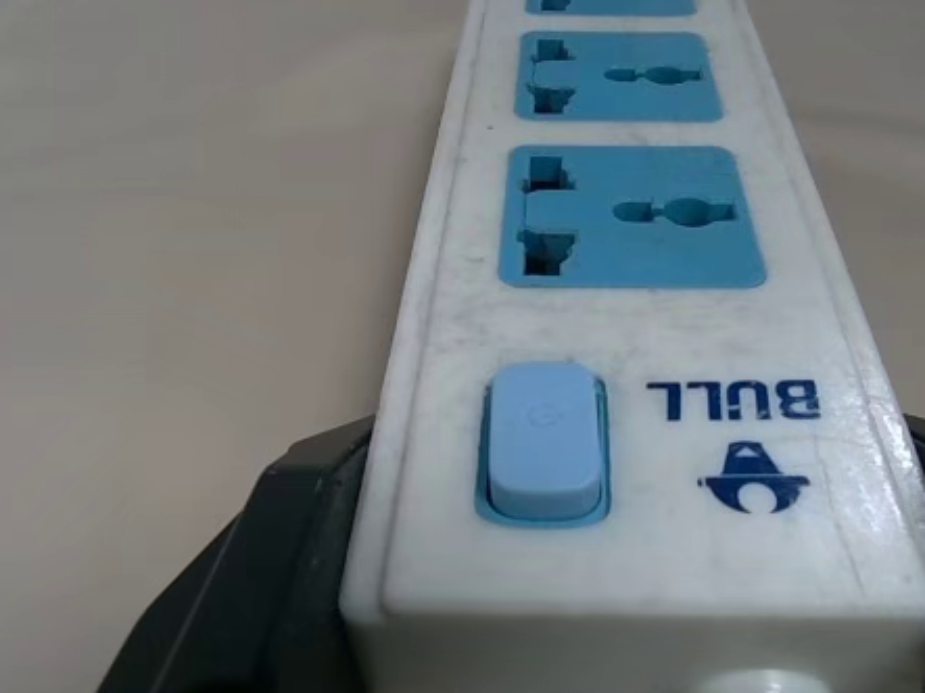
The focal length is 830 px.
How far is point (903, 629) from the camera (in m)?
0.07
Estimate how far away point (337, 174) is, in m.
0.18
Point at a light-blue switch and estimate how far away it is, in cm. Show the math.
Location: (541, 439)
Edges: (487, 441), (602, 441)
Apparent size = 602 - 487 = 115 px
Actual size: about 1.1 cm
Distance = focal length * actual size / apparent size = 830 * 1.1 / 115 = 7.9 cm
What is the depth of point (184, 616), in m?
0.06
